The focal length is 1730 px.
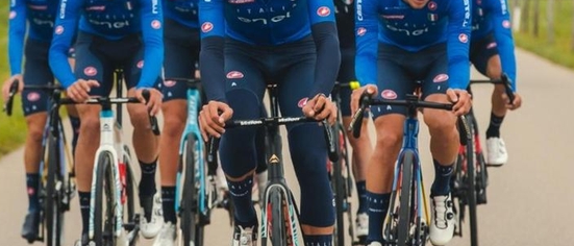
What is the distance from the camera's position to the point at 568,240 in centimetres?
1056

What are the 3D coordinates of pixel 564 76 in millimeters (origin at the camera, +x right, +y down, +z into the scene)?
(4336, -726, 27055)

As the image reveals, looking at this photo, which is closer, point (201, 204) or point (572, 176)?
point (201, 204)

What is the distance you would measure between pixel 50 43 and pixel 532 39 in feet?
98.6

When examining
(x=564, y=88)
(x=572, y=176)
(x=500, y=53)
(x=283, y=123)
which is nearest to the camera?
(x=283, y=123)

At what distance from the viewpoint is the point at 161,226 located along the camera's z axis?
9910 millimetres

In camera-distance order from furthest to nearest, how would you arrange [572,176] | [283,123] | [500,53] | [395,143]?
[572,176] → [500,53] → [395,143] → [283,123]

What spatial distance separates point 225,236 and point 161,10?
7.39ft

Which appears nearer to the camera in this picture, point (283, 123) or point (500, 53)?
point (283, 123)

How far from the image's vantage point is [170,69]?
34.1 feet

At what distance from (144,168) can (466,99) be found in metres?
2.91

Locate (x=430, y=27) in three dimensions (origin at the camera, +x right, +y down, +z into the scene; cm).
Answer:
(72, -47, 859)

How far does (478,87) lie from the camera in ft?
82.5

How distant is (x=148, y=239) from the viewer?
11.0 m

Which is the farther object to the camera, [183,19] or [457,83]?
[183,19]

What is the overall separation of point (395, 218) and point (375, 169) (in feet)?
1.09

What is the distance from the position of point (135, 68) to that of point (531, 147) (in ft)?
23.9

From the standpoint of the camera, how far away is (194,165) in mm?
9575

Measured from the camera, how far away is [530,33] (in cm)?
4338

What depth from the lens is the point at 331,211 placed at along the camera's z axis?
7.14 metres

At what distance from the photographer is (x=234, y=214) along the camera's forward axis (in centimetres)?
735

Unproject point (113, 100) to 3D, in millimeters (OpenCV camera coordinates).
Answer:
(-873, -112, 8665)

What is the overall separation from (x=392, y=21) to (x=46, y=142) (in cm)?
254
